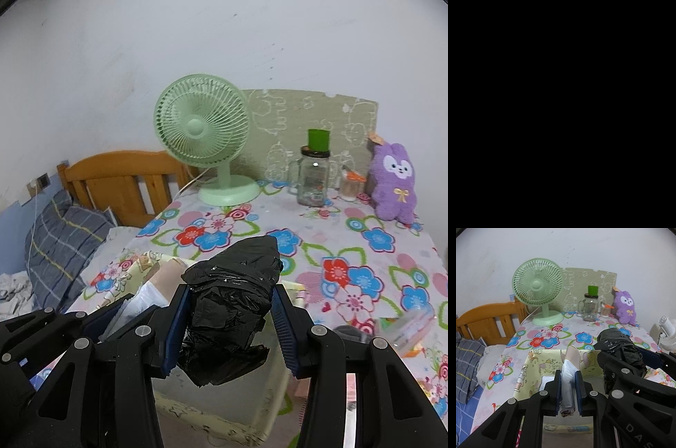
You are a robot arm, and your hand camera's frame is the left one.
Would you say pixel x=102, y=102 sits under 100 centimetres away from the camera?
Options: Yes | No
Yes
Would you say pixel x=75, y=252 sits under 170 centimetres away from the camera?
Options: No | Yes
Yes
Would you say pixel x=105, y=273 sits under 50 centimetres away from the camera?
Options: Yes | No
Yes
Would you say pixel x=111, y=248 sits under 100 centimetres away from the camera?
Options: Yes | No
Yes
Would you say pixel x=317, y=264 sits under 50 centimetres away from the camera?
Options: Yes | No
Yes
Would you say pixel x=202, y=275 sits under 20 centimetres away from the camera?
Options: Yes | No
Yes
